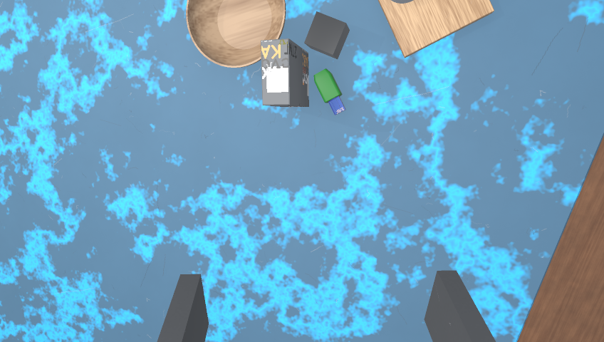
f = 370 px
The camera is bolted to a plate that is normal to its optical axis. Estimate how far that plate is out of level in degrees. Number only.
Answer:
16
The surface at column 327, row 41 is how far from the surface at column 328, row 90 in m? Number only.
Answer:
0.05
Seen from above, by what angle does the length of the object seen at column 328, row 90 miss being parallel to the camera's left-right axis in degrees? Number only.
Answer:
62
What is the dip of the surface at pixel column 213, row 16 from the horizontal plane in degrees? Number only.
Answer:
34
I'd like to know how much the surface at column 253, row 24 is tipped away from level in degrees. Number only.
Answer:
0
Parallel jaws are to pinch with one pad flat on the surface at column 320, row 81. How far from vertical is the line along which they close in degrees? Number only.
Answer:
2
